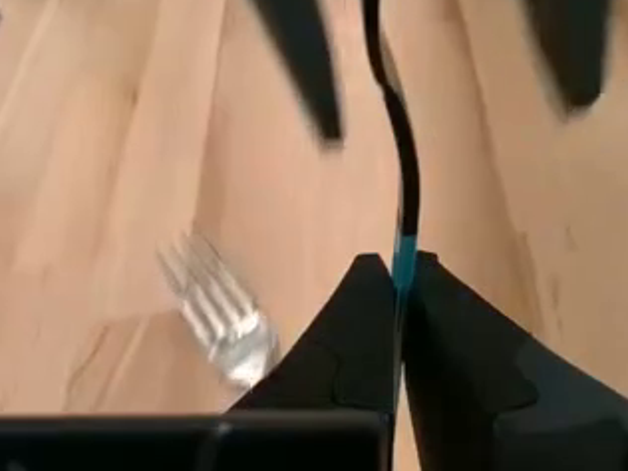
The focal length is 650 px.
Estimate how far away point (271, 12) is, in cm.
9.4
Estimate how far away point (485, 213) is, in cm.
26.1
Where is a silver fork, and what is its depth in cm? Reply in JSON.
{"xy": [223, 316], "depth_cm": 25.9}
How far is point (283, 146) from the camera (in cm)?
31.1
